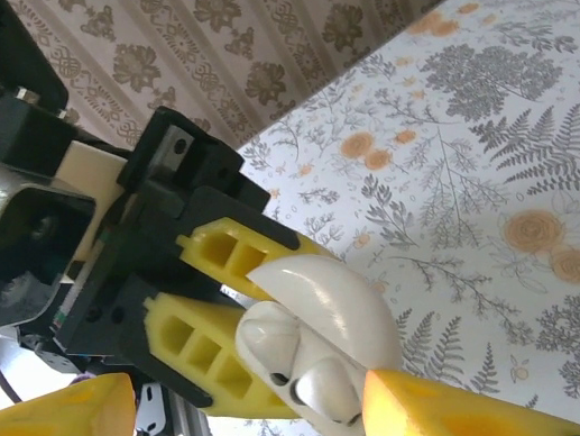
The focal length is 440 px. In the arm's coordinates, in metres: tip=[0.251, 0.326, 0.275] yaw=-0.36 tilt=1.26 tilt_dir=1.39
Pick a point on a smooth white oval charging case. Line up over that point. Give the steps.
Smooth white oval charging case: pixel (328, 329)
Spot straight below the gripper: (303, 432)
Gap right in the image ~ 0.018 m
Gap up in the image ~ 0.013 m
Image right, in the arm's axes = (cos(yaw), sin(yaw)) = (cos(-0.36), sin(-0.36)) = (0.936, -0.352)
Image up, in the arm's axes = (-sin(yaw), cos(yaw)) = (0.352, 0.936)
Move = gap right * image right + gap up * image up = 0.018 * (0.936, -0.352) + 0.013 * (0.352, 0.936) = (0.021, 0.006) m
New position = tip + move = (0.251, 0.326) + (0.021, 0.006) = (0.272, 0.332) m
Length of the move = sqrt(0.021**2 + 0.006**2) = 0.022 m
Lined up to begin with (within 0.02 m)? 0.022 >= 0.02, so no
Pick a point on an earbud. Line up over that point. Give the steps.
Earbud: pixel (325, 389)
Spot straight below the gripper: (303, 432)
Gap right in the image ~ 0.010 m
Gap up in the image ~ 0.007 m
Image right, in the arm's axes = (cos(yaw), sin(yaw)) = (cos(-0.36), sin(-0.36)) = (0.936, -0.352)
Image up, in the arm's axes = (-sin(yaw), cos(yaw)) = (0.352, 0.936)
Move = gap right * image right + gap up * image up = 0.010 * (0.936, -0.352) + 0.007 * (0.352, 0.936) = (0.012, 0.003) m
New position = tip + move = (0.251, 0.326) + (0.012, 0.003) = (0.263, 0.329) m
Length of the move = sqrt(0.012**2 + 0.003**2) = 0.012 m
Lined up to begin with (within 0.02 m)? 0.012 < 0.02, so yes
